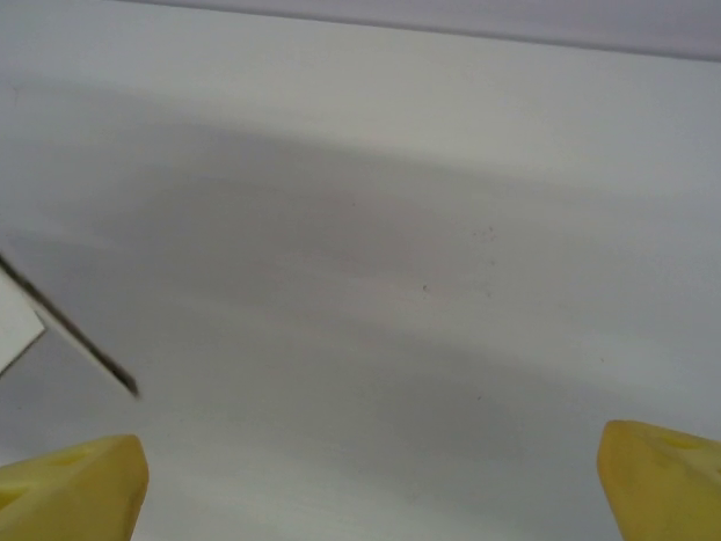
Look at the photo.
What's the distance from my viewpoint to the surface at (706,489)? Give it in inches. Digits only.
2.6

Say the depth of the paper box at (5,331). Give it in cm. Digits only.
31.5

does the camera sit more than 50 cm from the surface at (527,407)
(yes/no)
No.

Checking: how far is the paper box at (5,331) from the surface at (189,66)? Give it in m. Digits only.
0.317

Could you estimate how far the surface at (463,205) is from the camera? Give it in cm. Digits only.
35.5

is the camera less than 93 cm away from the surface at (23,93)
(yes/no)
Yes.

